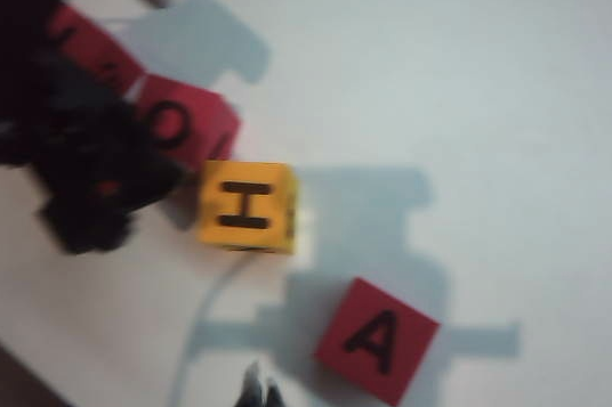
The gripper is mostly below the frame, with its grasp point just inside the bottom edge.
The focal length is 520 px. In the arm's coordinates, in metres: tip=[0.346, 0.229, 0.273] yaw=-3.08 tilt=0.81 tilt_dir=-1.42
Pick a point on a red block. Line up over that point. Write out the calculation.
Red block: pixel (194, 124)
Spot straight below the gripper: (331, 354)
Gap right in the image ≈ -0.083 m
Gap up in the image ≈ 0.131 m
Image right, in the arm's axes = (cos(yaw), sin(yaw)) = (cos(-3.08), sin(-3.08)) = (-0.998, -0.062)
Image up, in the arm's axes = (-sin(yaw), cos(yaw)) = (0.062, -0.998)
Move = gap right × image right + gap up × image up = -0.083 × (-0.998, -0.062) + 0.131 × (0.062, -0.998) = (0.091, -0.126) m
New position = tip + move = (0.346, 0.229) + (0.091, -0.126) = (0.437, 0.103) m
Length of the move = √(0.091² + (-0.126)²) = 0.155 m
Lined up before moving (within 0.02 m)? 0.155 ≥ 0.02, so no
